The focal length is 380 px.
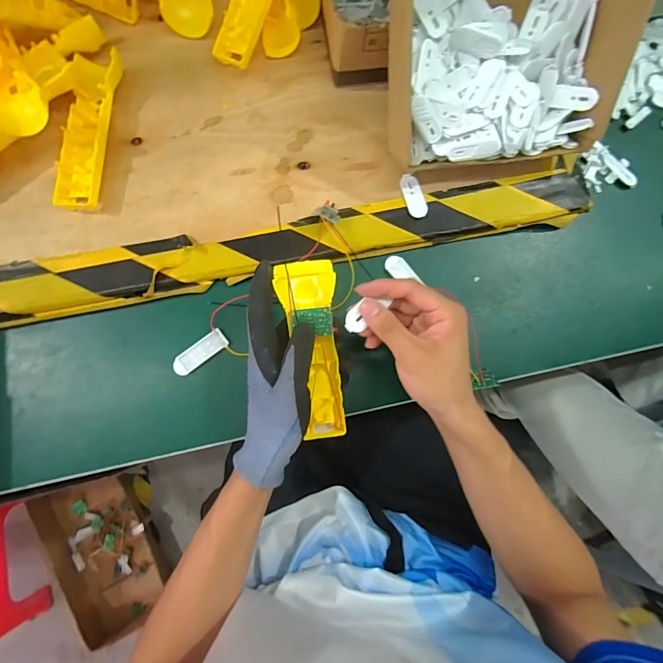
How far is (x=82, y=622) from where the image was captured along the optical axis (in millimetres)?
1007

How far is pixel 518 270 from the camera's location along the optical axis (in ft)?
1.374

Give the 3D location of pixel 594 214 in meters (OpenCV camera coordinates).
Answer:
(0.298, -0.132, 0.433)

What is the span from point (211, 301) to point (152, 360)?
0.083m

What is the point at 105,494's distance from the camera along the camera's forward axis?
1.035 meters

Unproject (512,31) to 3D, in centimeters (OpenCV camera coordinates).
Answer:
(17.1, -28.2, 36.0)

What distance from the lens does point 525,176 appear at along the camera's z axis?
1.367 feet

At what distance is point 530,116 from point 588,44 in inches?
3.24

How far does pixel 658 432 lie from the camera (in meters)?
0.588

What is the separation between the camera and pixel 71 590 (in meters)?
1.007

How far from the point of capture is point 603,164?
436 mm

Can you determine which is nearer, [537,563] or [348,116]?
[537,563]

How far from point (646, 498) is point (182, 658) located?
0.620m

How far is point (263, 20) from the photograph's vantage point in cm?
39.2

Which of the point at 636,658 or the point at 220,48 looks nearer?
the point at 636,658

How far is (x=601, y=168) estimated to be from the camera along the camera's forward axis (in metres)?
0.436

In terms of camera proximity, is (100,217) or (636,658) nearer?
(636,658)

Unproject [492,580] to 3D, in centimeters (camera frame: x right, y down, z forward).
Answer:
(18.8, 29.1, 44.5)

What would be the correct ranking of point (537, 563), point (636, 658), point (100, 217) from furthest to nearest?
point (100, 217) → point (537, 563) → point (636, 658)

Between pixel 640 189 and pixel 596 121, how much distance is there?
0.124 metres

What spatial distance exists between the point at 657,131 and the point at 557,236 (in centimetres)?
18.6

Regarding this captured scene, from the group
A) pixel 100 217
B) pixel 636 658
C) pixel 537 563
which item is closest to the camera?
pixel 636 658

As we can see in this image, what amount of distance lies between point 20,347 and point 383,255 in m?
0.379
